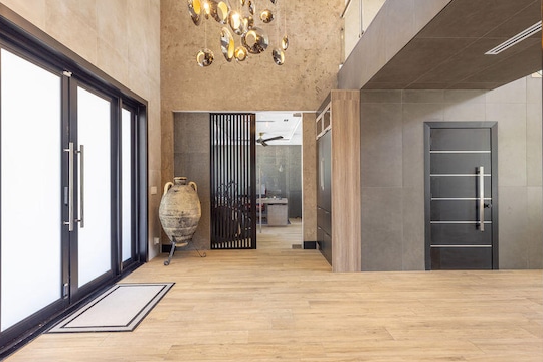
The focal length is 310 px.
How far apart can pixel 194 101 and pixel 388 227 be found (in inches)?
160

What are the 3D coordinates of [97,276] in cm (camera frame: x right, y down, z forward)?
(-220, 120, 394)

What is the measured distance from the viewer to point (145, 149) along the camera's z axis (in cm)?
510

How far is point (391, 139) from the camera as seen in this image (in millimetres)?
4575

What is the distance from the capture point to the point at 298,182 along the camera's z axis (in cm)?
1207

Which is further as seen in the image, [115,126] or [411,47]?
[115,126]

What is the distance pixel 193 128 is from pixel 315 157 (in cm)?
242

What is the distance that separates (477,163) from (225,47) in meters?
3.95

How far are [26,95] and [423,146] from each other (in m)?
4.79

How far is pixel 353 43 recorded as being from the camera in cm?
501

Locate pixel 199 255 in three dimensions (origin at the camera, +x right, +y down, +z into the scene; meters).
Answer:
(-1.30, 1.35, 5.63)

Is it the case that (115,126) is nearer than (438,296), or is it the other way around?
(438,296)

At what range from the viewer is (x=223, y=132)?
6.25m

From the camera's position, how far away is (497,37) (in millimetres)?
2935

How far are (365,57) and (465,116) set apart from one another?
5.83 ft

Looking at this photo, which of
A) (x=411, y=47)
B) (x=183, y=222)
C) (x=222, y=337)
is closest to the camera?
(x=222, y=337)

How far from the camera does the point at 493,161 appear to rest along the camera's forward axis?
15.1 ft

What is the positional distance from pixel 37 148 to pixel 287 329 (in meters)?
2.83

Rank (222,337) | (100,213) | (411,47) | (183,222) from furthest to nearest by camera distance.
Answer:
1. (183,222)
2. (100,213)
3. (411,47)
4. (222,337)

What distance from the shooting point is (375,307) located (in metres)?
3.23

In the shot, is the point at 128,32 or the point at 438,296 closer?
the point at 438,296

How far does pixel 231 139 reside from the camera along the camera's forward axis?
627 centimetres

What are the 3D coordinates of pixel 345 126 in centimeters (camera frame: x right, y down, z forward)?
(107, -79, 453)
